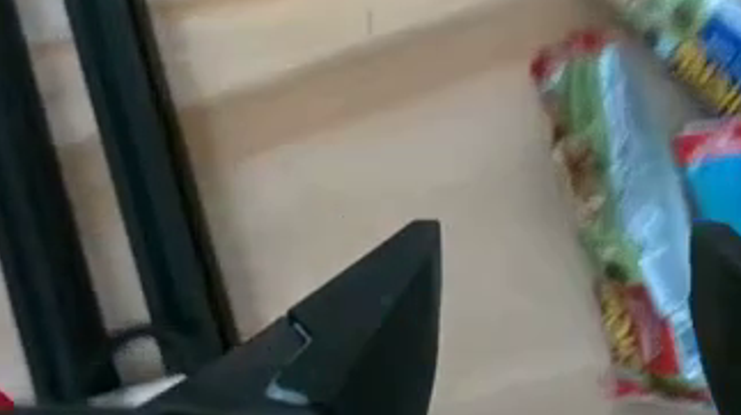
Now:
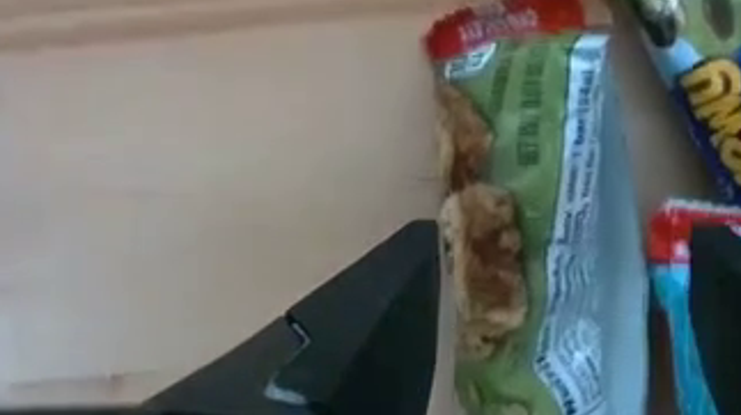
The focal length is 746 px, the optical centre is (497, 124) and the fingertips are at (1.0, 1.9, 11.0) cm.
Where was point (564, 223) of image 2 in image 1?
[618, 146]
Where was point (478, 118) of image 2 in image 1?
[558, 106]
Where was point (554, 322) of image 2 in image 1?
[624, 207]
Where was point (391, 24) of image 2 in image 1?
[509, 68]
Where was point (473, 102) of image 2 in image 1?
[554, 99]
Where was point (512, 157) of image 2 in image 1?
[582, 119]
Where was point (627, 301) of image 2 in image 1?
[670, 189]
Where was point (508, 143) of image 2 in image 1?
[578, 114]
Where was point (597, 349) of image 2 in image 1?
[660, 219]
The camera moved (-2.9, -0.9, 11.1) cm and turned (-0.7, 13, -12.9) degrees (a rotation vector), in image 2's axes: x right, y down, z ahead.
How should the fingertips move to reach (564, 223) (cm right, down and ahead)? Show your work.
Same point in image 1: (618, 146)
Lens distortion: small
Without the rotation = (618, 146) rotated by (0.7, -13, 12.9) degrees = (442, 144)
Disparity in x = 442 - 564 = -122 px
Pixels from centre = 442 - 497 = -55 px
Depth = (focal length * move right - pixels from centre * move ahead) / disparity = (746 * (-2.9) - (-55) * 11.1) / (-122) = (-2163.4 - (-610.5)) / (-122) = -1552.9 / (-122) = 12.7 cm
Right of the camera = (x - centre x) * depth / focal length = (564 - 497) * 12.7 / 746 = 1.1 cm
Down from the camera = (y - centre y) * depth / focal length = (223 - 124) * 12.7 / 746 = 1.7 cm
From the fingertips = (right, down, depth) - fingertips = (1.1, 1.7, 12.7) - (1.0, 1.9, 11.0) = (0.1, -0.2, 1.7) cm
Is that point where the fingertips would close? no
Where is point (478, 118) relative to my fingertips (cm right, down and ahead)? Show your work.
Same point in image 1: (558, 106)
Lens distortion: small
Without the rotation = (558, 106) rotated by (0.7, -13, 12.9) degrees = (393, 92)
Disparity in x = 393 - 478 = -85 px
Pixels from centre = 393 - 497 = -104 px
Depth = (focal length * move right - pixels from centre * move ahead) / disparity = (746 * (-2.9) - (-104) * 11.1) / (-85) = (-2163.4 - (-1154.4)) / (-85) = -1009 / (-85) = 11.9 cm
Right of the camera = (x - centre x) * depth / focal length = (478 - 497) * 11.9 / 746 = -0.3 cm
Down from the camera = (y - centre y) * depth / focal length = (118 - 124) * 11.9 / 746 = -0.1 cm
From the fingertips = (right, down, depth) - fingertips = (-0.3, -0.1, 11.9) - (1.0, 1.9, 11.0) = (-1.3, -2.0, 0.9) cm
Is that point where the fingertips would close? no
